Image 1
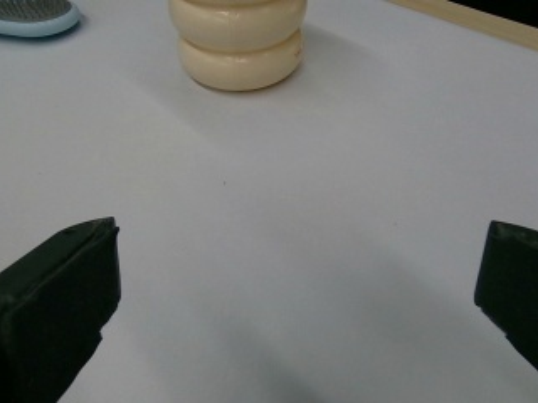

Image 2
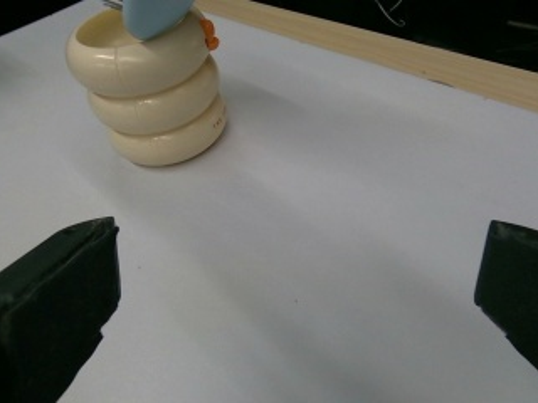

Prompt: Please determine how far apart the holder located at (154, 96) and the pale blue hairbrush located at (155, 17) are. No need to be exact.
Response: 0.05 meters

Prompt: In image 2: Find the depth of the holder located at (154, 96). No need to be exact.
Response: 0.25 meters

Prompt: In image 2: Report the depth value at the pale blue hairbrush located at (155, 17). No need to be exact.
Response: 0.21 meters

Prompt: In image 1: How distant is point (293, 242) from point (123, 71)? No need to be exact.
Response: 0.22 meters

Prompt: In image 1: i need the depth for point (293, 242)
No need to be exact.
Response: 0.20 meters

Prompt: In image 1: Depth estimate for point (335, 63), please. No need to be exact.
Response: 0.31 meters

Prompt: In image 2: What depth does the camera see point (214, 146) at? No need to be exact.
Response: 0.31 meters

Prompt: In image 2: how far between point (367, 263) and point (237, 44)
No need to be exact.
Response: 0.32 meters

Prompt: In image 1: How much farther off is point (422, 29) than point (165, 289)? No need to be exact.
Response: 0.16 meters

